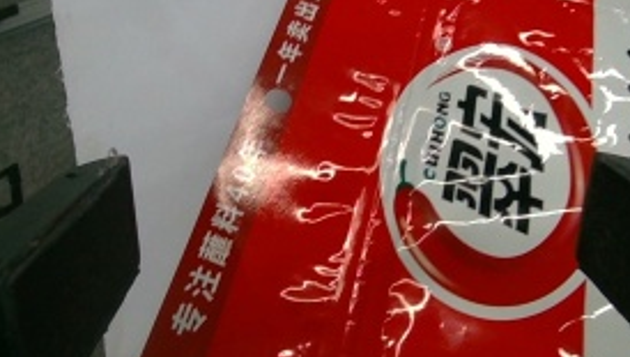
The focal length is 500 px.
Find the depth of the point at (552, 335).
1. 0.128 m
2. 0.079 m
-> 1.
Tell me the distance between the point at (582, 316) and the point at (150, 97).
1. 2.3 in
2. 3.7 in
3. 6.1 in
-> 3.
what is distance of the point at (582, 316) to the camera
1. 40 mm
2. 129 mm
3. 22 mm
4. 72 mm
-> 2.
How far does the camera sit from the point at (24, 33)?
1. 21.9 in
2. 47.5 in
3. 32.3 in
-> 2.
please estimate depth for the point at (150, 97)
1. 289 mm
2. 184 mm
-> 2.
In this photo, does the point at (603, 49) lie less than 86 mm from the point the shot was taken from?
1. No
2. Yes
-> 1.
